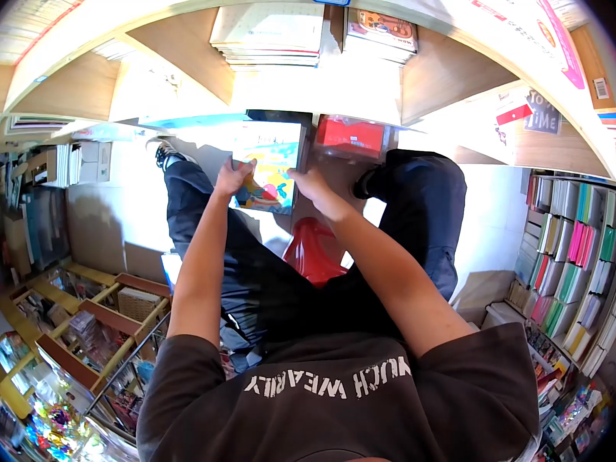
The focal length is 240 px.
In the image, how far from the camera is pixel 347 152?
71.6 centimetres

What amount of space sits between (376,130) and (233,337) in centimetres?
70.6

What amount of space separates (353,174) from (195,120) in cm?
65.4

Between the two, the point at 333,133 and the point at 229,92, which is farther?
the point at 333,133

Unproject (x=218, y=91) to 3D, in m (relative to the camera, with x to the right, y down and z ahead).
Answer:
(-0.169, -0.270, 0.375)

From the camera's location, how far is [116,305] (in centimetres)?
96.2

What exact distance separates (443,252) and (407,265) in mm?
134

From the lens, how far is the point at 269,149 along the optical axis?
0.560 m

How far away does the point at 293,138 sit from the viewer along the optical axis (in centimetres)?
54.6

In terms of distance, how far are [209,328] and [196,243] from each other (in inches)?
6.38

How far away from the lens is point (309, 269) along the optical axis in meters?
0.659

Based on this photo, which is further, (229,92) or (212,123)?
(212,123)

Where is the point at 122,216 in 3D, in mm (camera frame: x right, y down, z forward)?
(-1016, -84, 1011)

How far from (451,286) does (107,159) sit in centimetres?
151.6

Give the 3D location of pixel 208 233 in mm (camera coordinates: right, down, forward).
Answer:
(-186, 5, 418)

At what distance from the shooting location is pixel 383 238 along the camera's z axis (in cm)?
36.9

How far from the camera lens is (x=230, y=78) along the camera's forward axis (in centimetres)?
42.1

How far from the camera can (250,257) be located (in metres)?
0.546

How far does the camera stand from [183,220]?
587 millimetres

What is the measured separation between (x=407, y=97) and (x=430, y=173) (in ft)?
0.588
